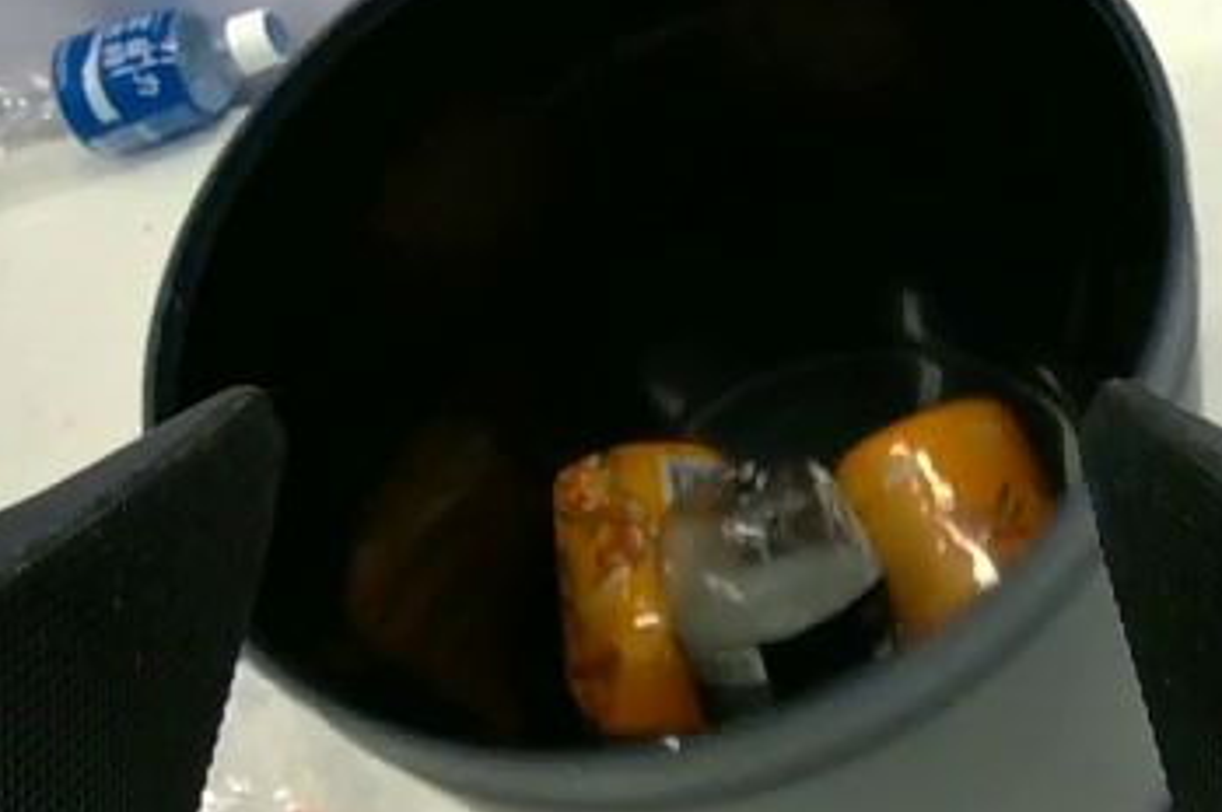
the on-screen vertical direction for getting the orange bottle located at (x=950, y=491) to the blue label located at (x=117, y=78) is up
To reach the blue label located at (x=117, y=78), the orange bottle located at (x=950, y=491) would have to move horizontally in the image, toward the left.
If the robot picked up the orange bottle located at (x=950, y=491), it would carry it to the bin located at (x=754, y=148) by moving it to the left in the frame.
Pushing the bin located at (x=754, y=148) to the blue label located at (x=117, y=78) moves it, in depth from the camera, farther
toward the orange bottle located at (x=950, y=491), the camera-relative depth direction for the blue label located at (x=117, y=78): closer
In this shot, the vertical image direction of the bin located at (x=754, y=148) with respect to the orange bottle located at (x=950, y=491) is up.
